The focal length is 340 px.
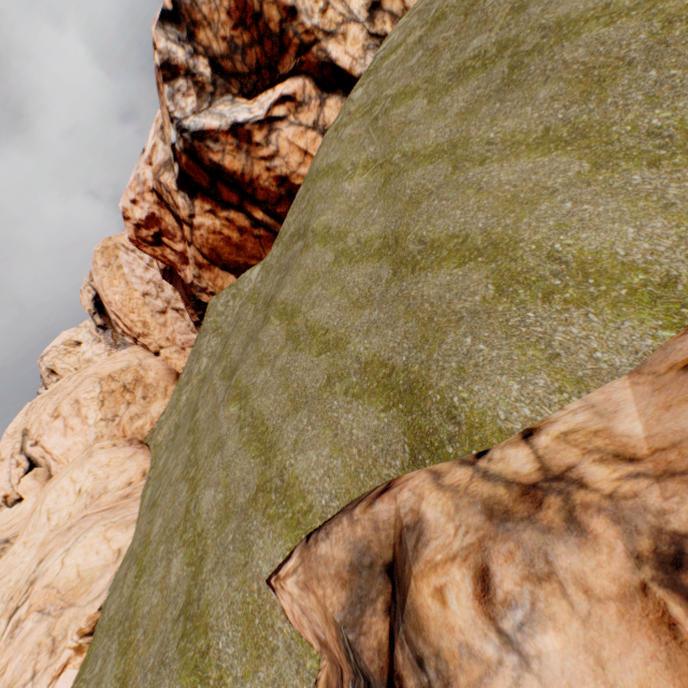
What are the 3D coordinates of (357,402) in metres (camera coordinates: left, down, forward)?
(-0.28, 1.23, 7.24)

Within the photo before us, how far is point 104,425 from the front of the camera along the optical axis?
30672 mm

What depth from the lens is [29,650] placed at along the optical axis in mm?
13047

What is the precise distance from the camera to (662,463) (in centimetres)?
249

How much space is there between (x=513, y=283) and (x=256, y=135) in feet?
63.4

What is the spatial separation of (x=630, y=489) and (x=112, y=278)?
79.0m

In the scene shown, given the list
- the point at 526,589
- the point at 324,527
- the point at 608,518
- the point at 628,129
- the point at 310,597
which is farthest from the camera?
the point at 628,129

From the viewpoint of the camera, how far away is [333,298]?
10055 millimetres

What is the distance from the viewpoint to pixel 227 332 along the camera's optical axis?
23.8 metres

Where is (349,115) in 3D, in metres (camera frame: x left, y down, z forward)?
(-0.28, -10.72, 16.14)

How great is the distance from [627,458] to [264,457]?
7443 millimetres

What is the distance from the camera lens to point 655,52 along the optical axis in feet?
20.9

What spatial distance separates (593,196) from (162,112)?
91.6 ft

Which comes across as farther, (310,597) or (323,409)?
(323,409)

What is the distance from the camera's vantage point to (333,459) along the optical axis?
6852 millimetres

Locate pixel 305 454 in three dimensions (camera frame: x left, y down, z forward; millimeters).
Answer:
(829, 2392, 7469)

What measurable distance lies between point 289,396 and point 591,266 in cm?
704

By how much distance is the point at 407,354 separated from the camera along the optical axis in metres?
6.67

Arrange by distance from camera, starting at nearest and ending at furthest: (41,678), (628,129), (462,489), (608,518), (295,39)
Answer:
(608,518) → (462,489) → (628,129) → (41,678) → (295,39)

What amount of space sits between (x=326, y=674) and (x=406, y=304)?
6280mm

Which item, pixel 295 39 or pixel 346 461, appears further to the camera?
pixel 295 39

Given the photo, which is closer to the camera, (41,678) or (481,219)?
(481,219)

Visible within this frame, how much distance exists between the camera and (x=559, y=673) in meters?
2.19
